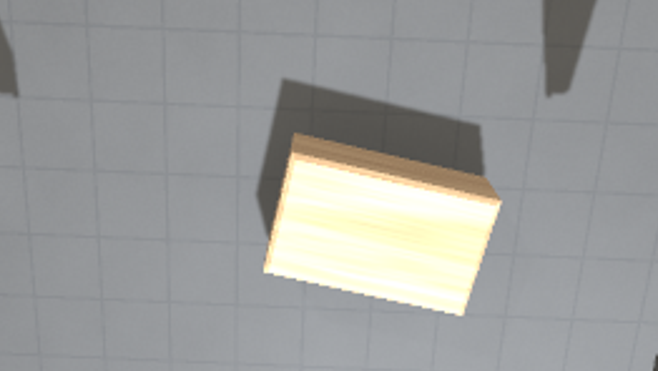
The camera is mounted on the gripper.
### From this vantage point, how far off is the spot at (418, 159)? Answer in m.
0.174 m

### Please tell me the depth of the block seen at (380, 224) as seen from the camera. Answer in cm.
16.0 cm

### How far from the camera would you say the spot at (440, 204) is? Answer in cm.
15.8 cm

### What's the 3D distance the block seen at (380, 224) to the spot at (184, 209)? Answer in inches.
1.8 in

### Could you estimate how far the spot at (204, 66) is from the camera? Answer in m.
0.167 m

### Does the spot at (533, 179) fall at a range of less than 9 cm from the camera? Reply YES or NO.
NO

